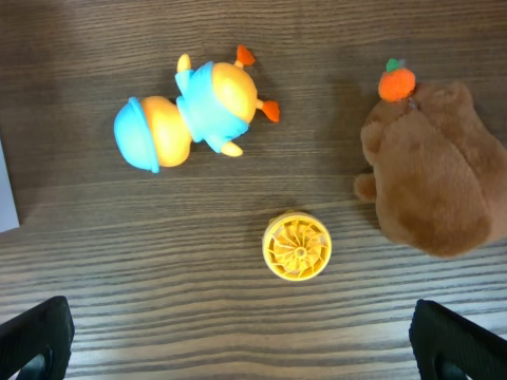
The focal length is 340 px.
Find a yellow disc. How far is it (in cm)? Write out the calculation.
Position in the image: (297, 241)
Opposite edges: (262, 246), (331, 246)
Apparent size = 331 - 262 = 69 px
Physical size ≈ 5.1 cm
Distance = focal length · physical size / apparent size = 340 · 5.1 / 69 = 25.1 cm
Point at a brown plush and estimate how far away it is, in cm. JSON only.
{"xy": [445, 188], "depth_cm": 18.9}
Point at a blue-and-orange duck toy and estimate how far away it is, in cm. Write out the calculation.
Position in the image: (156, 126)
Opposite edges: (114, 124), (255, 96)
Apparent size = √((255 - 114)² + (124 - 96)²) = 144 px
Physical size ≈ 9.7 cm
Distance = focal length · physical size / apparent size = 340 · 9.7 / 144 = 22.9 cm
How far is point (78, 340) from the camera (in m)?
0.283
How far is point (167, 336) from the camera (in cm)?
28.3
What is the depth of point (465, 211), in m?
0.189
